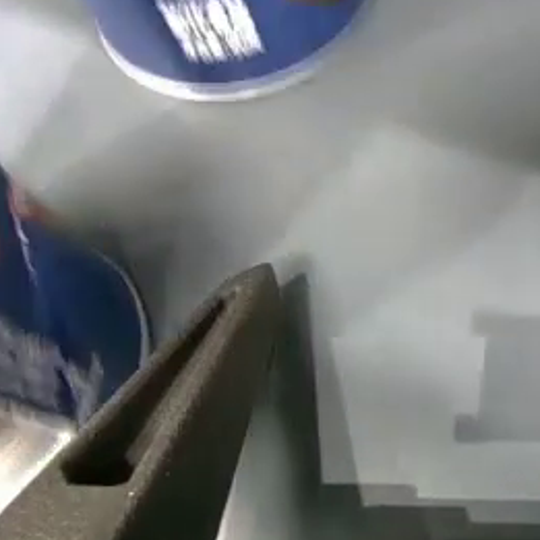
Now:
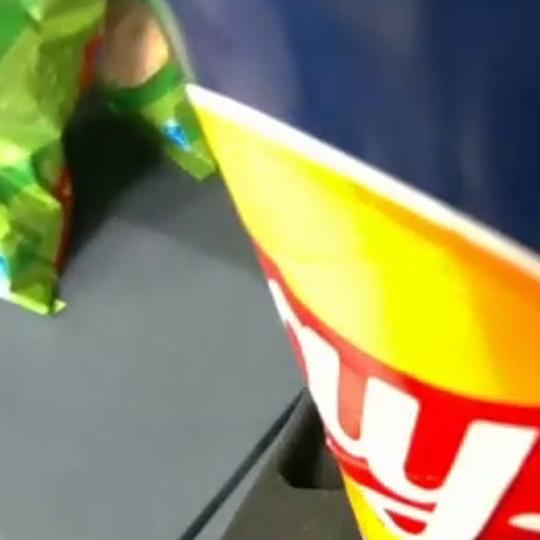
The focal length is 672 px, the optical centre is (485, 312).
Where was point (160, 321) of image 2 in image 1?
out of view
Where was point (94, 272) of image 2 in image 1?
out of view
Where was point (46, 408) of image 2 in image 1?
out of view
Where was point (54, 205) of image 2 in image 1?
out of view
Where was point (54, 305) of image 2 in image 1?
out of view
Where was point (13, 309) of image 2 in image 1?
out of view
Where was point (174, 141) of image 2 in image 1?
out of view
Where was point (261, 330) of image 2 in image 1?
out of view
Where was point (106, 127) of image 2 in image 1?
out of view
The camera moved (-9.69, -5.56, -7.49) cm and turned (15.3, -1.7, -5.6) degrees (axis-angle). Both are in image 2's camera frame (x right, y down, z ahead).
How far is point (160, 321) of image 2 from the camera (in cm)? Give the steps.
Match in image 1: out of view, so can't triangulate
Depth: about 28.8 cm
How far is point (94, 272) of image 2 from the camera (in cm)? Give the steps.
Match in image 1: out of view, so can't triangulate
Depth: about 30.5 cm
